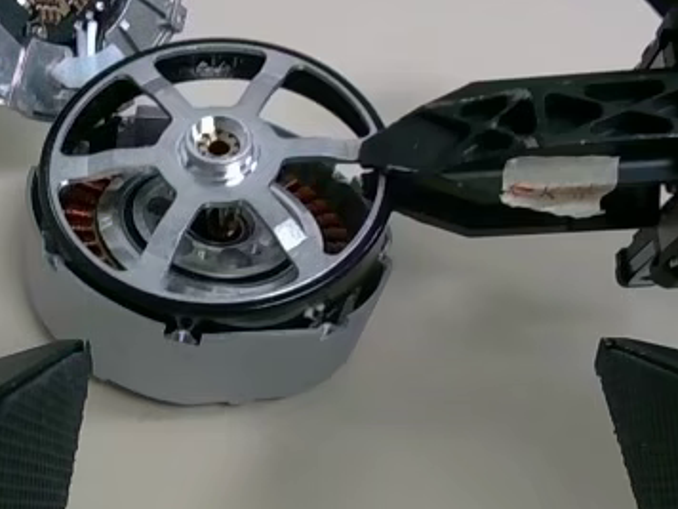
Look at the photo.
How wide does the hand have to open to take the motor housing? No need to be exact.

8 centimetres

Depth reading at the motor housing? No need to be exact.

16 centimetres

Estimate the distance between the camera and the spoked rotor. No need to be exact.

17 centimetres

